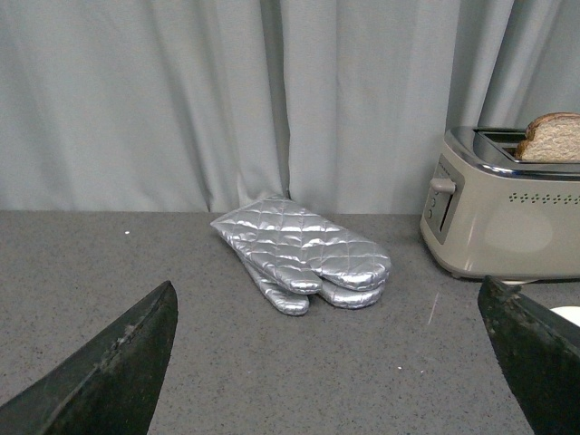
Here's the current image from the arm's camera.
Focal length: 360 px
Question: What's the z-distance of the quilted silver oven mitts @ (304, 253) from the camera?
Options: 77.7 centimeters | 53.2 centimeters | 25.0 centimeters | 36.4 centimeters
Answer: 53.2 centimeters

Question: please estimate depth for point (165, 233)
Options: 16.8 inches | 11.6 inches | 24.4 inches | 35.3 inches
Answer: 24.4 inches

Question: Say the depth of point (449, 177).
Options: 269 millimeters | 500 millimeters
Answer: 500 millimeters

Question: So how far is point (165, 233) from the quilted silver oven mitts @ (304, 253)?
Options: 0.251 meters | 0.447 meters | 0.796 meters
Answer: 0.251 meters

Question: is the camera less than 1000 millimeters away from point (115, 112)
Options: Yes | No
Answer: Yes

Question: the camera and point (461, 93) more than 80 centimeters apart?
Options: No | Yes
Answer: No

